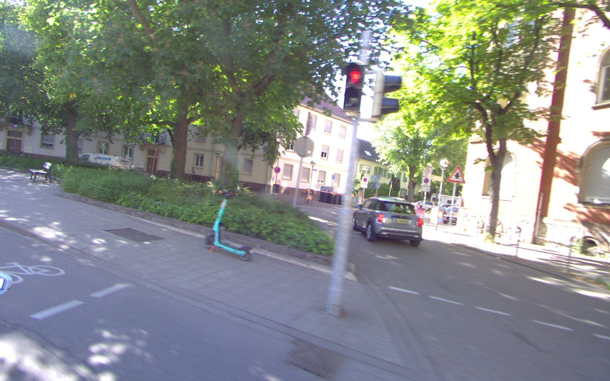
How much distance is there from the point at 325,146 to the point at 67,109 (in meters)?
25.3

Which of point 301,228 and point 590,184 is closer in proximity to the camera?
point 301,228

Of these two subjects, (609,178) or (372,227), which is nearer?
(372,227)

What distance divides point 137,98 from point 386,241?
830cm

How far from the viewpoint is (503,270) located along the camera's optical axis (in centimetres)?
806

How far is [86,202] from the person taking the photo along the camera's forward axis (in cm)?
949

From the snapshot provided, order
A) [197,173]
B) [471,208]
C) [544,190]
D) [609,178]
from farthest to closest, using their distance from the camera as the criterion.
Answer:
[197,173] > [471,208] > [544,190] > [609,178]

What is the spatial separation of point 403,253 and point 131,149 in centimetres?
3979

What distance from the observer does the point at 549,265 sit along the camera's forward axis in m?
9.54

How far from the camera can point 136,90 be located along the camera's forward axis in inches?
272

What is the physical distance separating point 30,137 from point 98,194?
38.5 metres

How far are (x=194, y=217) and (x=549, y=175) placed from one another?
15.9 metres

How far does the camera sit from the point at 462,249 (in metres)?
11.4

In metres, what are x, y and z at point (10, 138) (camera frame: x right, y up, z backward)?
(-34.18, 6.69, -36.22)

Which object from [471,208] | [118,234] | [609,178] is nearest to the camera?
[118,234]

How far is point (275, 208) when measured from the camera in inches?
364

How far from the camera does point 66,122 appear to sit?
21.8 metres

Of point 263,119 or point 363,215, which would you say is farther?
point 363,215

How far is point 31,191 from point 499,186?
1795cm

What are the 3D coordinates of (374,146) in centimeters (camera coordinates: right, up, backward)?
(1037, 769, -4765)

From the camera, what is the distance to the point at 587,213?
13.1 meters

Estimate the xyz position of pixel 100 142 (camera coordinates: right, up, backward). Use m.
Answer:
(-25.33, 6.70, -38.53)

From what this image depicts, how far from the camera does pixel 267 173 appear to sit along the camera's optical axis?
3397 centimetres
